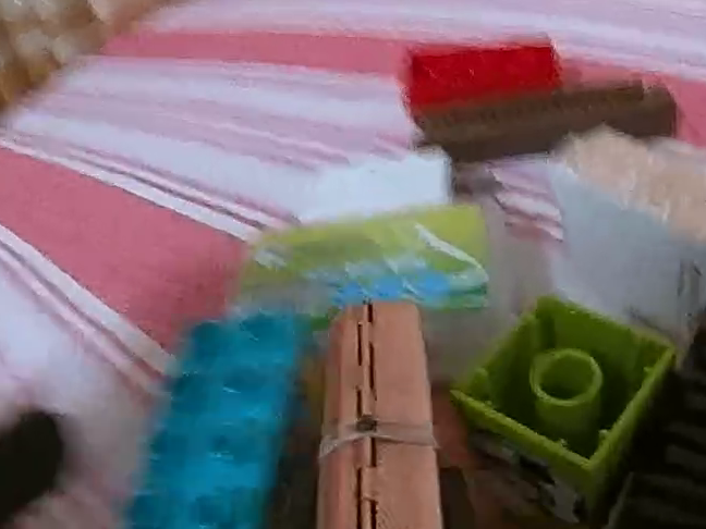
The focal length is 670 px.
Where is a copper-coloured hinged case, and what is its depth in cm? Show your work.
Pixel: (380, 491)
Opposite edges: (316, 521), (441, 510)
Size in the image = √((441 - 316)² + (521 - 510)²) = 125 px
Real size ≈ 1.8 cm
Distance from the camera = focal length · real size / size in the image = 670 · 1.8 / 125 = 9.6 cm
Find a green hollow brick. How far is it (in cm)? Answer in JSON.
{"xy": [565, 409], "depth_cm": 11.3}
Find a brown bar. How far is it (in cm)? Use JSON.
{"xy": [549, 115], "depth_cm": 23.2}
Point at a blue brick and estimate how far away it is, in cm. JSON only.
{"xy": [217, 447], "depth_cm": 13.3}
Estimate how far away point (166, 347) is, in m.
0.22
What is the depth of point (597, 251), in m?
0.17
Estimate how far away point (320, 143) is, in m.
0.29
